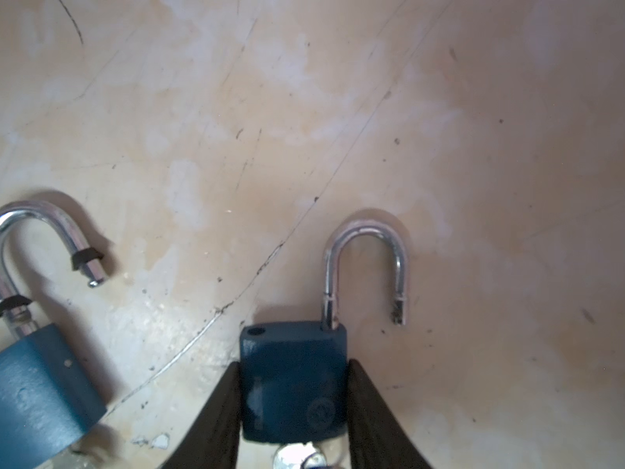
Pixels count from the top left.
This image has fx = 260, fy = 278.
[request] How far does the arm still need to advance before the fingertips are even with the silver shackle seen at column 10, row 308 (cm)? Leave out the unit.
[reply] 1.1
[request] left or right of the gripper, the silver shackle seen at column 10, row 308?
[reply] left
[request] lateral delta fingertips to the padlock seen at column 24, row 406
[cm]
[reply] 9.1 to the left
